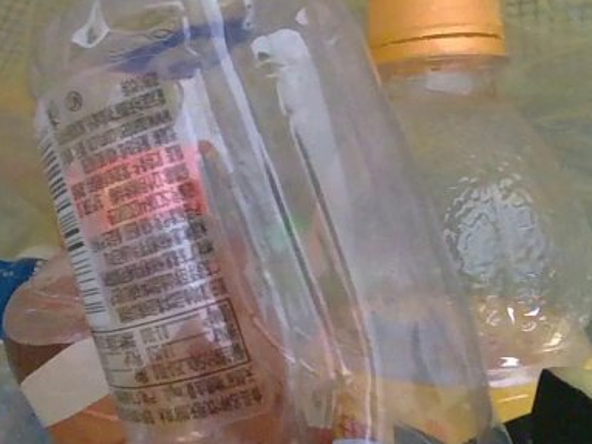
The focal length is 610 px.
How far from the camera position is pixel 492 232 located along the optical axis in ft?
0.423

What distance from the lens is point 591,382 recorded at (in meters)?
0.087

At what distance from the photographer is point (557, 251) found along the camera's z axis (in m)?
0.136

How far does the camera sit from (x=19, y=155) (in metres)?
0.183

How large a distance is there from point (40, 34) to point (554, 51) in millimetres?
121

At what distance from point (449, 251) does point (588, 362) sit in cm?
4.0

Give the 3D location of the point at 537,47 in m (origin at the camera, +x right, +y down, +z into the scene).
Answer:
(0.055, -0.040, 0.141)

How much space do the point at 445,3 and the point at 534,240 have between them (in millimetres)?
53

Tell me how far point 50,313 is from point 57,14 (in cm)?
6.9

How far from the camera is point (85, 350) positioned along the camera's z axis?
117 mm

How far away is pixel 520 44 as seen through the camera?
0.143m

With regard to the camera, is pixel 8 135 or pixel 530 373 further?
pixel 8 135

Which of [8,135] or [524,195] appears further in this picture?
[8,135]

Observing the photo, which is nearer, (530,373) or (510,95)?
(530,373)

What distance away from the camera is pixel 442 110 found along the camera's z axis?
13.3cm

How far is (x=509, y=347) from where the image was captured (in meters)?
0.127

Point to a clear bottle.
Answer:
(229, 235)

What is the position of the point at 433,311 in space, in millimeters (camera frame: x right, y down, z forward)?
(26, 17, 121)
